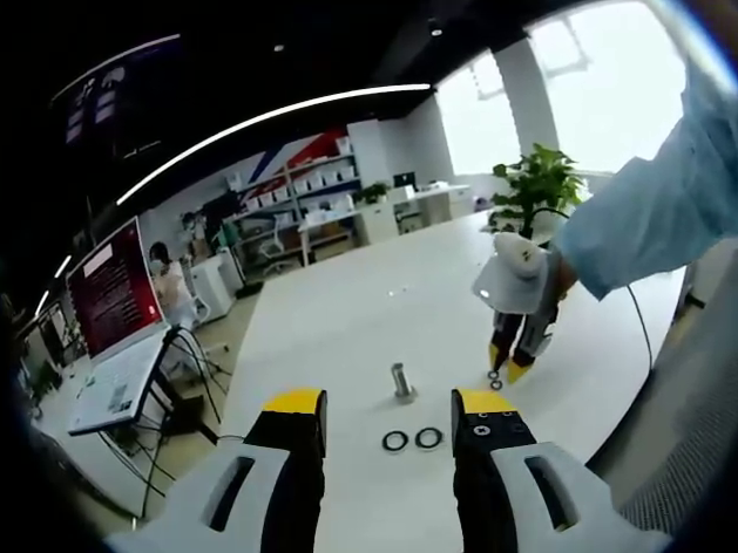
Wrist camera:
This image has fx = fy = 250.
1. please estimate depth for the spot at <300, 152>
The spot at <300, 152> sits about 494.2 cm away.
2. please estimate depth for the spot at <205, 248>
The spot at <205, 248> sits about 400.2 cm away.
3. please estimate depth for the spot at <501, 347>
The spot at <501, 347> sits about 28.6 cm away.
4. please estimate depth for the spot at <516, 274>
The spot at <516, 274> sits about 18.7 cm away.
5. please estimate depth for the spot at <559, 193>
The spot at <559, 193> sits about 69.8 cm away.
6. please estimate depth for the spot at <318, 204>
The spot at <318, 204> sits about 514.0 cm away.
